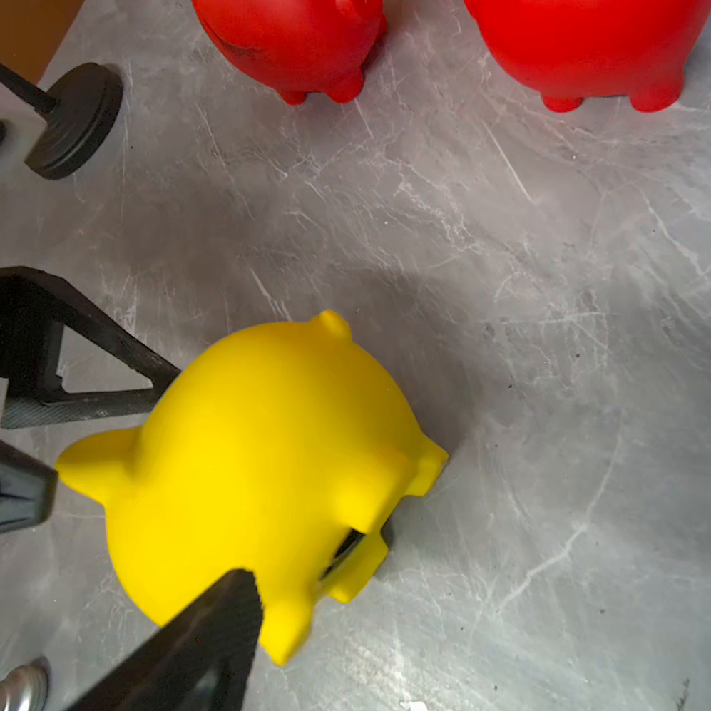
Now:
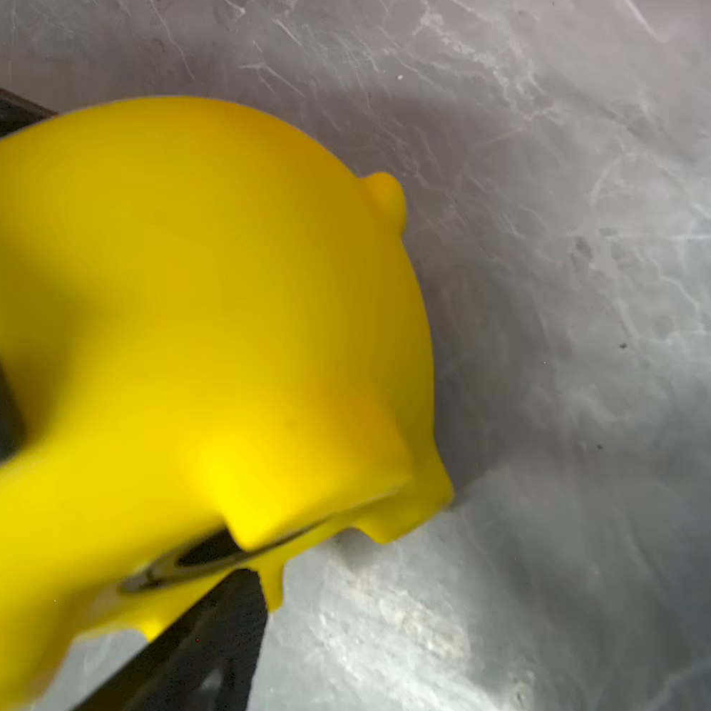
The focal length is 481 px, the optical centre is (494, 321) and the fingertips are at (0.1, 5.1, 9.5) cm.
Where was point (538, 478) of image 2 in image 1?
[463, 466]
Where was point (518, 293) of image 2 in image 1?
[453, 357]
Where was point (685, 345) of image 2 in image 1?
[543, 384]
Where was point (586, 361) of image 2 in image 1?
[490, 396]
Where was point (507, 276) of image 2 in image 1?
[447, 346]
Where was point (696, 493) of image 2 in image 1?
[545, 468]
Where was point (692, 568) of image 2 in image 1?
[542, 509]
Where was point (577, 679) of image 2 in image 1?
[481, 579]
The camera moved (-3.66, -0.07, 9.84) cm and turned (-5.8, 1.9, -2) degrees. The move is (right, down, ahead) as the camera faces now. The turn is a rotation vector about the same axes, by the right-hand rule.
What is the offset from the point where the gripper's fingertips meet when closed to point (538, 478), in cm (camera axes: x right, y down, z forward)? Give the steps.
In image 1: (463, 466)
Lens distortion: small
With the camera's turn undone = (463, 466) rotated by (5.8, -1.9, 2) degrees = (444, 413)
Parallax in x = 444 − 538 = -94 px
Pixels from centre = 444 − 494 = -50 px
Depth = (focal length × move right − pixels from centre × move ahead) / parallax = (481 × (-3.66) − (-50) × 9.84) / (-94) = (-1760.46 − (-492)) / (-94) = -1268.46 / (-94) = 13.5 cm
Right of the camera ≈ 1.3 cm
Down from the camera ≈ 4.1 cm
From the fingertips = (right, down, depth) − fingertips = (1.3, 4.1, 13.5) − (0.1, 5.1, 9.5) = (1.2, -1.0, 4.0) cm
Between the fingers? no
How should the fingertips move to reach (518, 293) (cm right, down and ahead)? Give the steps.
In image 1: (453, 357)
Lens distortion: small
With the camera's turn undone = (453, 357) rotated by (5.8, -1.9, 2) degrees = (437, 307)
Parallax in x = 437 − 518 = -81 px
Pixels from centre = 437 − 494 = -57 px
Depth = (focal length × move right − pixels from centre × move ahead) / parallax = (481 × (-3.66) − (-57) × 9.84) / (-81) = (-1760.46 − (-560.88)) / (-81) = -1199.58 / (-81) = 14.8 cm
Right of the camera = (x − centre x) × depth / focal length = (518 − 494) × 14.8 / 481 = 0.7 cm
Down from the camera = (y − centre y) × depth / focal length = (293 − 321) × 14.8 / 481 = -0.9 cm
From the fingertips = (right, down, depth) − fingertips = (0.7, -0.9, 14.8) − (0.1, 5.1, 9.5) = (0.6, -6.0, 5.3) cm
Between the fingers? no
